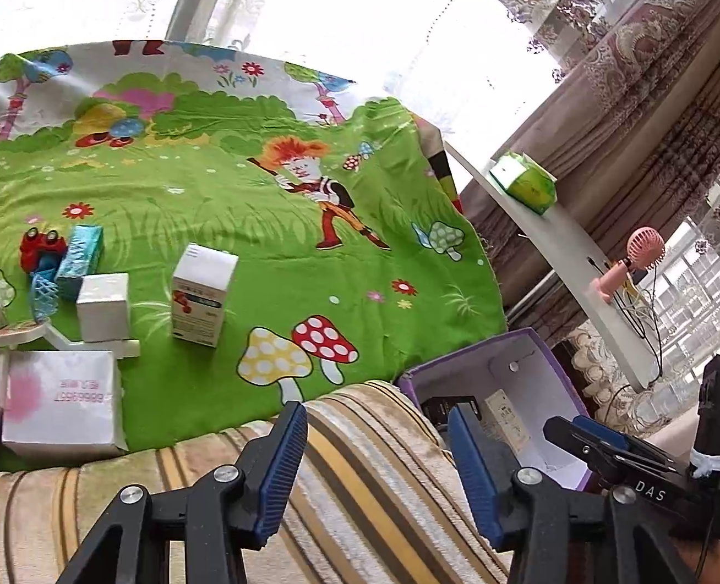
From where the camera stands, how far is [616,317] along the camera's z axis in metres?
0.536

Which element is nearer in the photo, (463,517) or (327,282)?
(463,517)

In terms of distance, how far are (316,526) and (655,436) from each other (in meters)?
1.819

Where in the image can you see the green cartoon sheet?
(272, 248)

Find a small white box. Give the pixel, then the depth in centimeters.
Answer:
(104,306), 18.7 centimeters

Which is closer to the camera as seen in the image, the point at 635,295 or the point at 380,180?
the point at 380,180

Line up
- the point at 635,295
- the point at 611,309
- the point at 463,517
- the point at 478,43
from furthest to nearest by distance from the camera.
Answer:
the point at 635,295 > the point at 478,43 > the point at 611,309 > the point at 463,517

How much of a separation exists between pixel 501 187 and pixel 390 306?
0.455 m

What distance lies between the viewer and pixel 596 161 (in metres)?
0.936

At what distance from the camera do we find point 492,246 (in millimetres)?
1230

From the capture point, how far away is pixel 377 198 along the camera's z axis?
1.606 feet

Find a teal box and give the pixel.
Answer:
(82, 259)

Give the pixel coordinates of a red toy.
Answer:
(41, 248)

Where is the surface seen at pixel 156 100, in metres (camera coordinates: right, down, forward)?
(-0.332, -0.318, 0.414)

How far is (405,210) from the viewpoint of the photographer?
1.667 feet

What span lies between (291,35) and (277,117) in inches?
8.30

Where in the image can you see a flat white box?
(63,408)

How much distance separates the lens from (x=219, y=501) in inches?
2.54

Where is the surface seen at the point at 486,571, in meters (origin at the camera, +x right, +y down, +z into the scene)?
(0.068, 0.152, 0.129)

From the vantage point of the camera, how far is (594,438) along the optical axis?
16.1 centimetres

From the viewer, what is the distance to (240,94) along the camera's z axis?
1.651 feet

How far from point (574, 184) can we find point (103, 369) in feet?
4.470

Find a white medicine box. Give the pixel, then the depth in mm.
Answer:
(201, 295), 212 mm
